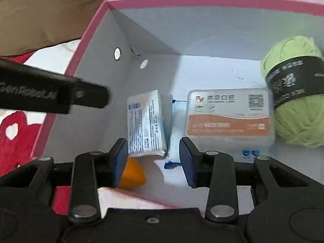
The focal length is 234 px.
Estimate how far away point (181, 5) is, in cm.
24.9
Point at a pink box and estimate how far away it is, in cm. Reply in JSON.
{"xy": [232, 3], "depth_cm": 22.4}
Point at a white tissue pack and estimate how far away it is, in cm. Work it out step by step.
Location: (147, 121)
Edges: (127, 127), (163, 123)
Size in pixels = sqrt((163 - 127)^2 + (127 - 123)^2) = 36 px
True size ≈ 4.2 cm
Distance from the camera = focal length * true size / size in pixels = 234 * 4.2 / 36 = 27.3 cm
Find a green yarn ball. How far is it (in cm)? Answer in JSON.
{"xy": [301, 93], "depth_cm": 18.7}
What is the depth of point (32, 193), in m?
0.061
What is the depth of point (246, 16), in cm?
23.3
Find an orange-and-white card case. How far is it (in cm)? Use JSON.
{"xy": [229, 118], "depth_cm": 21.2}
